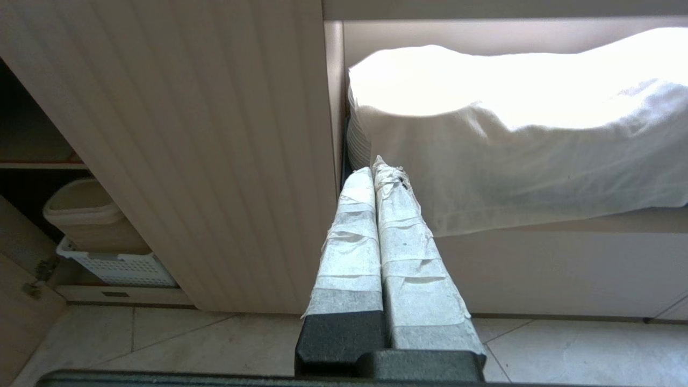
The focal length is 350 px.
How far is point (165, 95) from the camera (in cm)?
43.5
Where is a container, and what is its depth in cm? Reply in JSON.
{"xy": [82, 211], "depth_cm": 74.0}
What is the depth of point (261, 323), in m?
0.95
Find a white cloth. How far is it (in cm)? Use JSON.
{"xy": [534, 138], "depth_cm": 55.5}
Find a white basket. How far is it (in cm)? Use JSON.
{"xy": [122, 269], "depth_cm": 86.9}
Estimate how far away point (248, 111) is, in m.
0.45
